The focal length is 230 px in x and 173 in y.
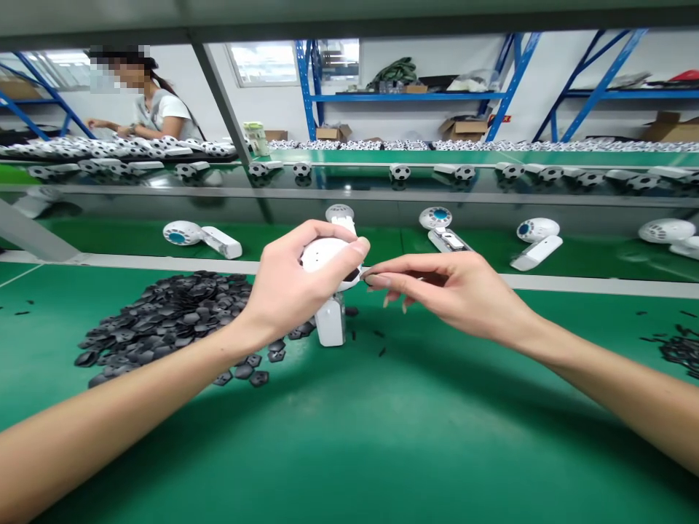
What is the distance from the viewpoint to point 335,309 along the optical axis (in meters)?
0.223

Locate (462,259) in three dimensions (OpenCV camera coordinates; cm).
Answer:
(8.3, -0.3, 16.5)

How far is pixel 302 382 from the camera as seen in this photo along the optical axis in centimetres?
25.0

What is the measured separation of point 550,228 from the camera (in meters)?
0.423

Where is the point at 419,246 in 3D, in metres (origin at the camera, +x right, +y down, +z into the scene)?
(0.164, -0.048, 0.527)

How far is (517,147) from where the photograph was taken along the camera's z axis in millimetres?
1996

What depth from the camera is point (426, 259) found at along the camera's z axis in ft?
0.583

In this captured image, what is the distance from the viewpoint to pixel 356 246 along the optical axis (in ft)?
0.573

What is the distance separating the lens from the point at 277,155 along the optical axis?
397.3 cm

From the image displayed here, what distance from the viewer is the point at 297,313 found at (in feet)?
0.527

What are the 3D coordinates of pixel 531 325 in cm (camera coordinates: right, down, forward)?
(12.2, 5.6, 15.2)

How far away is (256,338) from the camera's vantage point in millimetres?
165
